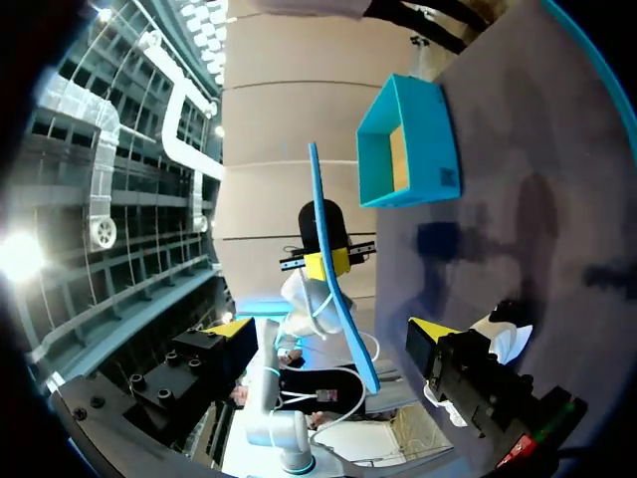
<question>Of the point at (299, 106) and the point at (400, 292), which is a longer way from the camera?</question>
<answer>point at (299, 106)</answer>
<question>Of the point at (240, 96) and the point at (477, 250), which is a longer way from the camera?</question>
<answer>point at (240, 96)</answer>
<question>Of the point at (347, 129) and the point at (375, 173), which is a longer way from the camera?</question>
<answer>point at (347, 129)</answer>
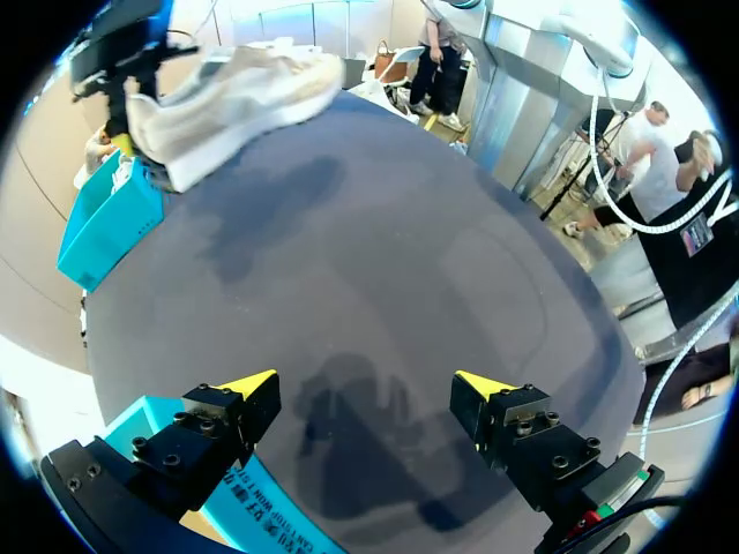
<question>Of the point at (322, 426) and the shoe located at (221, 97), which is a longer way from the camera?</question>
<answer>point at (322, 426)</answer>
<question>Of the point at (433, 126) and the point at (263, 417), which is a longer way from the camera?</question>
<answer>point at (433, 126)</answer>
<question>Of the point at (277, 242) and the point at (407, 403), which is a longer way from the camera?</question>
<answer>point at (277, 242)</answer>
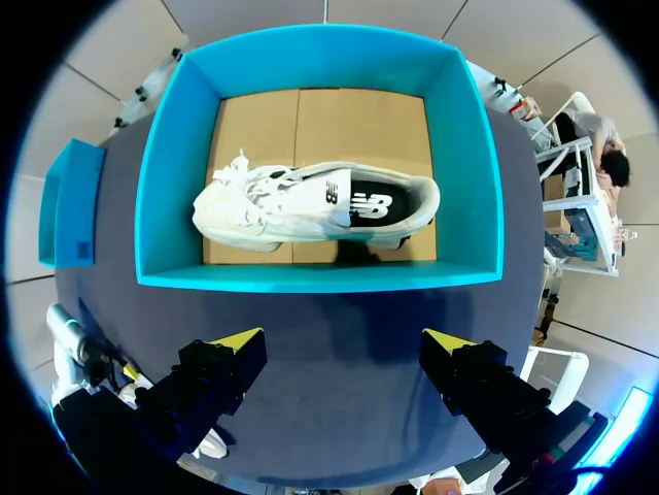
<question>Of the point at (304, 97) and the point at (256, 269), which is a longer way from the camera?</question>
<answer>point at (304, 97)</answer>
<question>Of the point at (454, 316) and the white shoe located at (310, 206), which is a longer way from the camera?</question>
<answer>point at (454, 316)</answer>
<question>Of the point at (306, 431) and the point at (479, 232), which is a longer way from the camera?</question>
<answer>point at (306, 431)</answer>
